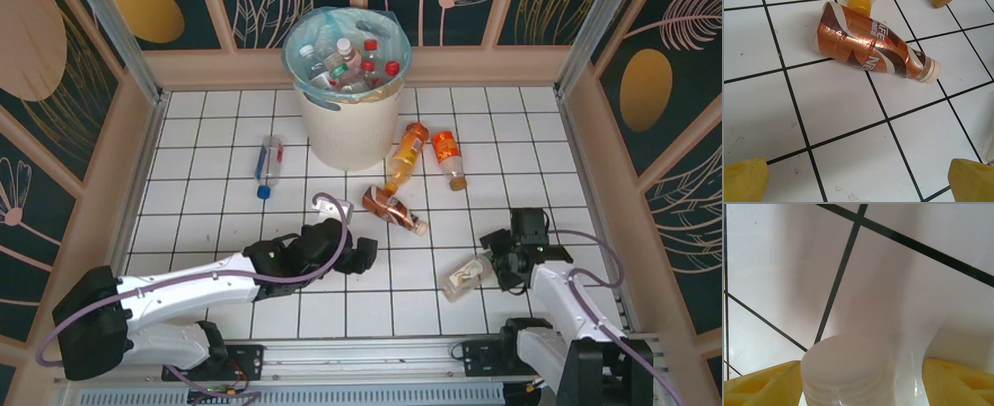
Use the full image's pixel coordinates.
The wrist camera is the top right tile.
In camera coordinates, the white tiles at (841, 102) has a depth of 236 millimeters.
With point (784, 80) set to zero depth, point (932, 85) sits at 51 millimeters.
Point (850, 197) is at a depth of 203 millimeters.
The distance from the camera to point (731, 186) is 69 millimeters.
